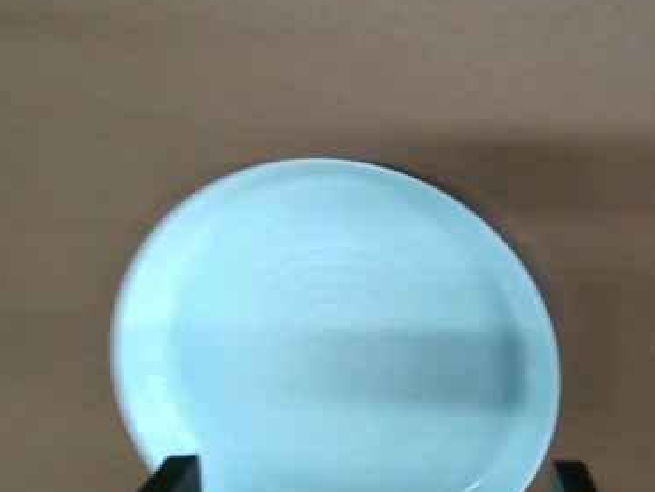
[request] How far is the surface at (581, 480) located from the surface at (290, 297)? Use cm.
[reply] Approximately 17.9 centimetres.
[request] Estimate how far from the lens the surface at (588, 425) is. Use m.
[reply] Approximately 0.282 metres.
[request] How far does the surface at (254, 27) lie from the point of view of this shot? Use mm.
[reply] Approximately 273 millimetres.
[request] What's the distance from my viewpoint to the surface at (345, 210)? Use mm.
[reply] Approximately 281 millimetres.
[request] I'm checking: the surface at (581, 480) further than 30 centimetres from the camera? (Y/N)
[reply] N.
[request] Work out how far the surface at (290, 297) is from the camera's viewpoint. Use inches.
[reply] Approximately 11.7 inches.
